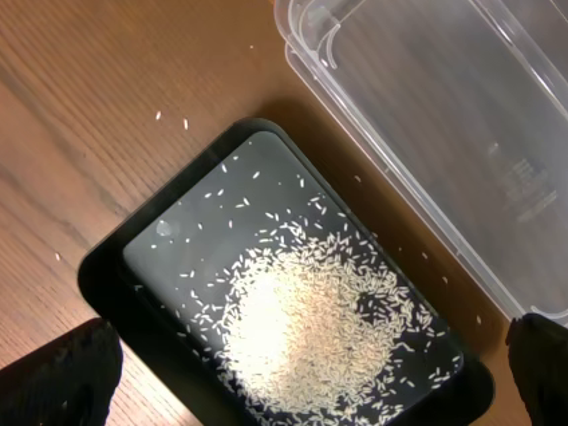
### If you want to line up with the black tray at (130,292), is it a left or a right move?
Left.

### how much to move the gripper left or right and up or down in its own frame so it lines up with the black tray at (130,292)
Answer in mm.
143 mm to the left / 157 mm down.

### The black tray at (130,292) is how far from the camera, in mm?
346 mm.

